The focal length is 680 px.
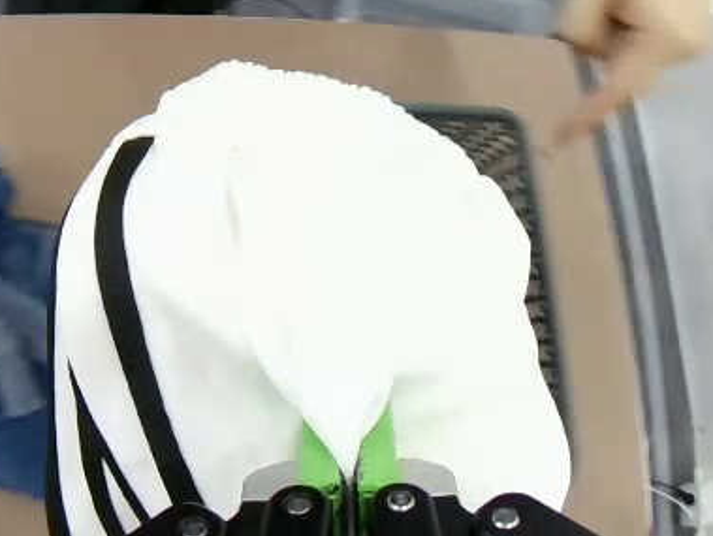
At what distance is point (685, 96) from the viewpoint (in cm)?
173.2

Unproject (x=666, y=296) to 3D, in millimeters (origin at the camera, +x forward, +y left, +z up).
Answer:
(1840, -901, -95)

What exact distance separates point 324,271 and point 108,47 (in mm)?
486

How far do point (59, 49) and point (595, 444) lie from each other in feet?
2.067

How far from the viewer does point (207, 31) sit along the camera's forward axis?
1.892ft

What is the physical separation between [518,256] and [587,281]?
546 millimetres

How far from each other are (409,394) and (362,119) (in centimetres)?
7.1

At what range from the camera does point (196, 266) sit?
0.482 ft

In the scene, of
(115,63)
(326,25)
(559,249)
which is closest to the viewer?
(115,63)

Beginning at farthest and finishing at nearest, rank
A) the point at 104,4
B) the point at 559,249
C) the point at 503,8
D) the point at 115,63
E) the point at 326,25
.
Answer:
the point at 503,8 > the point at 104,4 > the point at 559,249 > the point at 326,25 > the point at 115,63

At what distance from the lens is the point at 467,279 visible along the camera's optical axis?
16.2 centimetres

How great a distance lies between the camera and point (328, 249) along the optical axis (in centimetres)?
14.9

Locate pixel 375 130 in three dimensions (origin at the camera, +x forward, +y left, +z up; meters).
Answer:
(0.173, -0.005, 0.035)

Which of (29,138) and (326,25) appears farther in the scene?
(326,25)

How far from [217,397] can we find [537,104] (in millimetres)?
629

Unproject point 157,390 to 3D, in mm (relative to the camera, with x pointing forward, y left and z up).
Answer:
(148, 45, -28)

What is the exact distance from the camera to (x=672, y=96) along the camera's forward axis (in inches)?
70.10

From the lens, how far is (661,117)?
183.7 cm

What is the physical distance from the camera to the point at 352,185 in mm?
161

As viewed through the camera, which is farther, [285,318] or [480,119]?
[480,119]

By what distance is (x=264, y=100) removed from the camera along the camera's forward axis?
6.71 inches

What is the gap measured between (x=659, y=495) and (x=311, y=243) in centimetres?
193.5

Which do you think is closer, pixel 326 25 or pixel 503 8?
pixel 326 25
